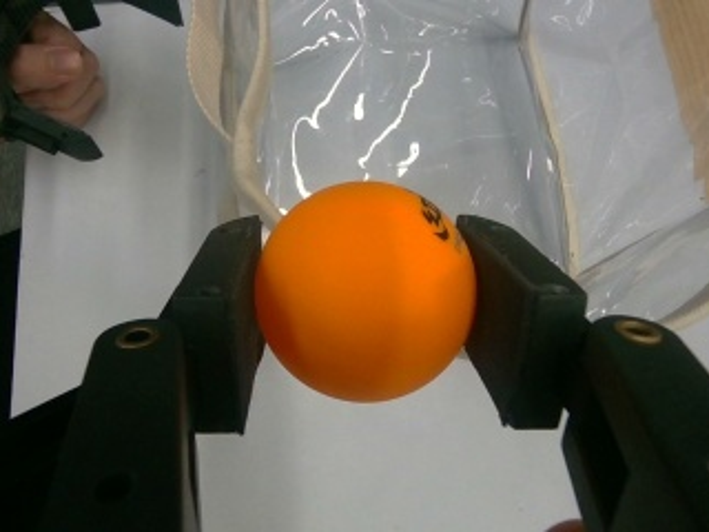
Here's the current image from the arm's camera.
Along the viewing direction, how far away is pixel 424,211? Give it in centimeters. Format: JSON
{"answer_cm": 9.4}
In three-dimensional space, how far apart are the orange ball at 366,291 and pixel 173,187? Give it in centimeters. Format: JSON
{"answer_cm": 30.2}
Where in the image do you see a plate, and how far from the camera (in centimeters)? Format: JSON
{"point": null, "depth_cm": null}
